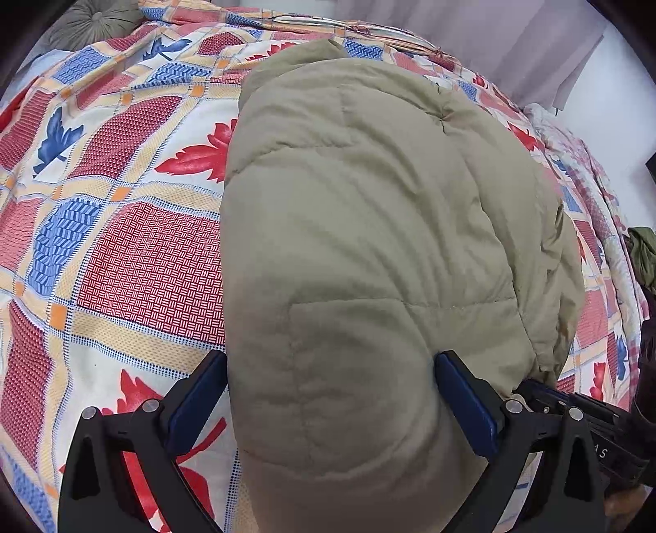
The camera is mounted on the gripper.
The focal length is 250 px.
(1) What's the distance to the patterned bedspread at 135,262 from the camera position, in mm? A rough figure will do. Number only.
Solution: 146
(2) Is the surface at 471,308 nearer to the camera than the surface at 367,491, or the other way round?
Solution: surface at 367,491
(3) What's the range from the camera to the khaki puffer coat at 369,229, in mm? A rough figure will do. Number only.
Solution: 91
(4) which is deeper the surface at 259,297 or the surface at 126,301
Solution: surface at 126,301
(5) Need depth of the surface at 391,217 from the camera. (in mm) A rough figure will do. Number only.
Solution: 96
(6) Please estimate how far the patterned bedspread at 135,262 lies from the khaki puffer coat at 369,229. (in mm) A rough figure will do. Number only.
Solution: 167
